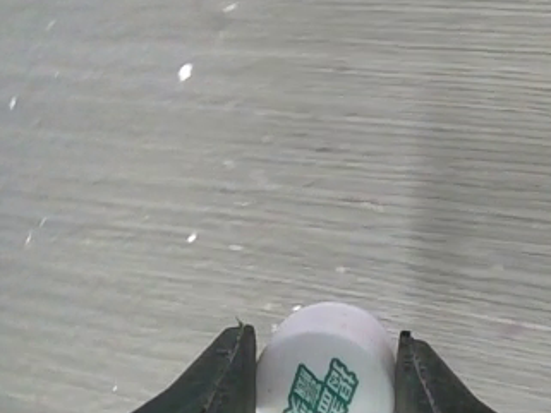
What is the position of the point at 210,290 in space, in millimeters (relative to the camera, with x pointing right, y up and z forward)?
(-25, -33, 293)

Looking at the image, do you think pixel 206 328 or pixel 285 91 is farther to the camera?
pixel 206 328

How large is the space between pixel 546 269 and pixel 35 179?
0.21 metres

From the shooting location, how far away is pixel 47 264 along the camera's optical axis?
32.1 cm

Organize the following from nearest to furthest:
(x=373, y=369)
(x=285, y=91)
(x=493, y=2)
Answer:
(x=373, y=369) < (x=493, y=2) < (x=285, y=91)

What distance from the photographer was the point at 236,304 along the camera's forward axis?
0.29 m

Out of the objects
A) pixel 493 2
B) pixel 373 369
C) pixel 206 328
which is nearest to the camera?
pixel 373 369

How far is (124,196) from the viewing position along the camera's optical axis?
302mm

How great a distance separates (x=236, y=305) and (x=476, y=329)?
9.3 centimetres

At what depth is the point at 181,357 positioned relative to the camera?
302 millimetres

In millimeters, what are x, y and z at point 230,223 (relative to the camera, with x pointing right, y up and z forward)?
(-16, -7, 285)

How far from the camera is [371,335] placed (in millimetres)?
135

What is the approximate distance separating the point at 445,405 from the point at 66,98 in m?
0.24

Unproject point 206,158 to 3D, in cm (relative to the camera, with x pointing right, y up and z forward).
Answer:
(-2.5, 1.8, 28.5)

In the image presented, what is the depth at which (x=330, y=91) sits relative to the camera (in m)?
0.26

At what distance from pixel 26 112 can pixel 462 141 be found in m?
0.18

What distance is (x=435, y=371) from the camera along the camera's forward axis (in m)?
0.12

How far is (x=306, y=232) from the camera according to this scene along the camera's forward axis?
274 millimetres

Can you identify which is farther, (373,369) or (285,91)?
(285,91)

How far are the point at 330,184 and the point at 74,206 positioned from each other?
0.11 metres

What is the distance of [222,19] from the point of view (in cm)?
27.6

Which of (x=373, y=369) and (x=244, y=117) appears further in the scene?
(x=244, y=117)

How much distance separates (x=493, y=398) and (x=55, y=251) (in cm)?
18.7
